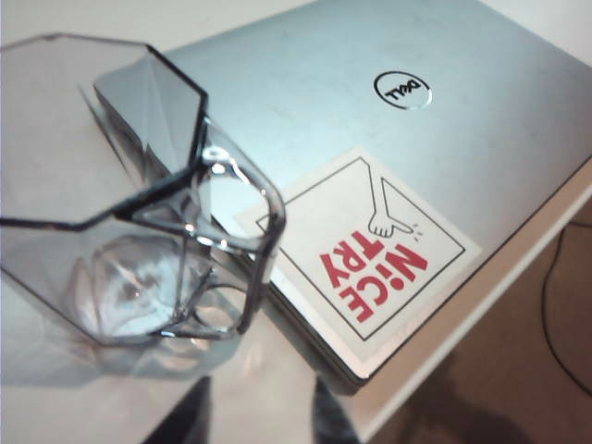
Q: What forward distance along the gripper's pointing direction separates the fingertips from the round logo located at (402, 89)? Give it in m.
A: About 0.230 meters along the axis.
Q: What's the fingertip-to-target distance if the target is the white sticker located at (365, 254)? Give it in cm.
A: Distance is 11.9 centimeters.
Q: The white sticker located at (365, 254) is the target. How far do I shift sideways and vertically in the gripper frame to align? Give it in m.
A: The gripper should go 0.039 meters right and 0.034 meters down.
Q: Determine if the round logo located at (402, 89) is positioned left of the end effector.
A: Nope.
